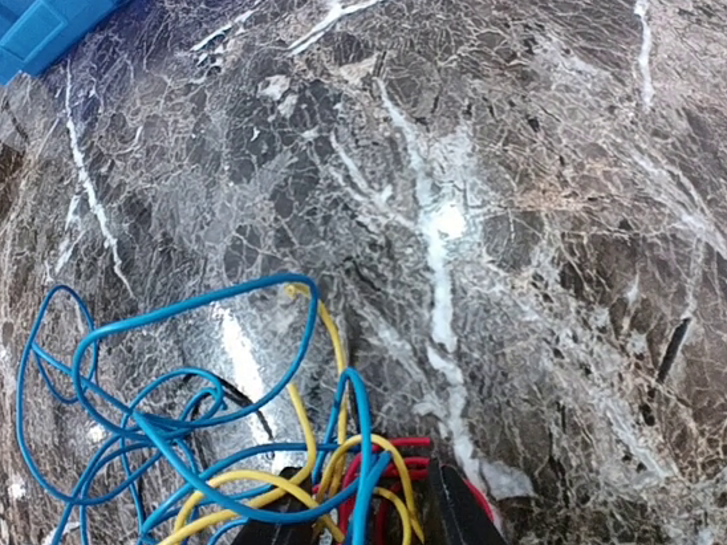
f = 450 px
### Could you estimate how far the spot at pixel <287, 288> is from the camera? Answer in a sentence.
Seen from the camera, the spot at pixel <287, 288> lies at a depth of 133 millimeters.

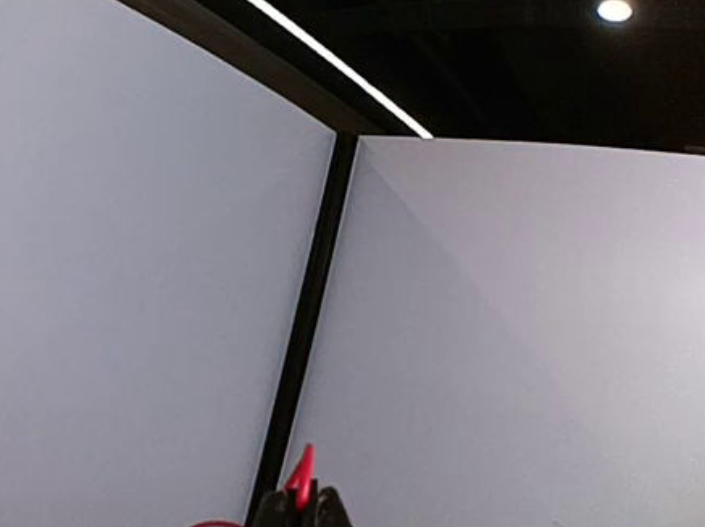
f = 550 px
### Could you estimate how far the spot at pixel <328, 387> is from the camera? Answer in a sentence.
Seen from the camera, the spot at pixel <328, 387> lies at a depth of 942 millimeters.

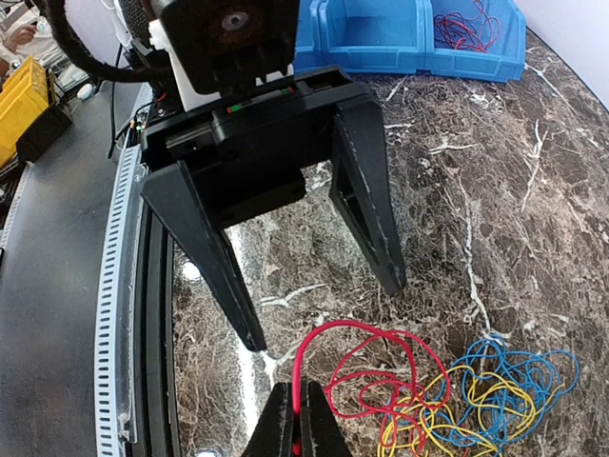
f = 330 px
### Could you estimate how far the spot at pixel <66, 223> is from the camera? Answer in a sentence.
Seen from the camera, the spot at pixel <66, 223> lies at a depth of 473 millimeters.

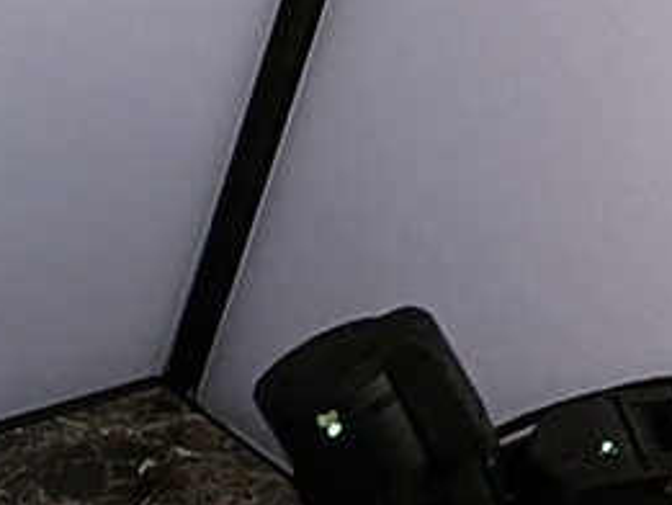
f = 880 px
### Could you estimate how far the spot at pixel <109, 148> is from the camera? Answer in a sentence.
Seen from the camera, the spot at pixel <109, 148> lies at a depth of 729 millimeters.

